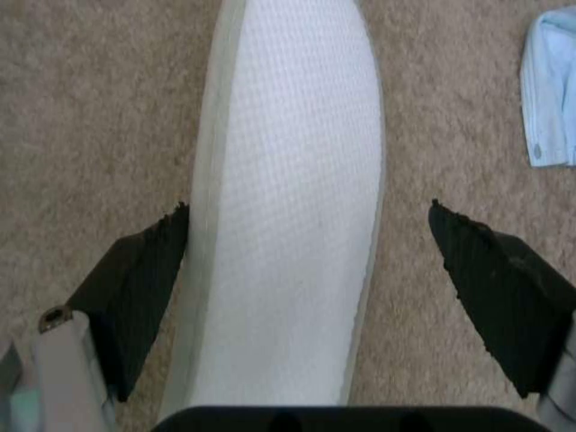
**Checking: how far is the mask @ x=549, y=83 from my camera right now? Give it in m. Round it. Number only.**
0.22

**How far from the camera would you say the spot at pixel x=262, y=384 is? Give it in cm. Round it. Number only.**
12

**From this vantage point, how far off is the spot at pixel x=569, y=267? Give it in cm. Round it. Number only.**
21

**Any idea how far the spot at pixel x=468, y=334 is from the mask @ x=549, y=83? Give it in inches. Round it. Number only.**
6

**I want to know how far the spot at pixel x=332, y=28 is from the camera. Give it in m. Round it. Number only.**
0.16

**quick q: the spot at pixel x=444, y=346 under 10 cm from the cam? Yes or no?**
no

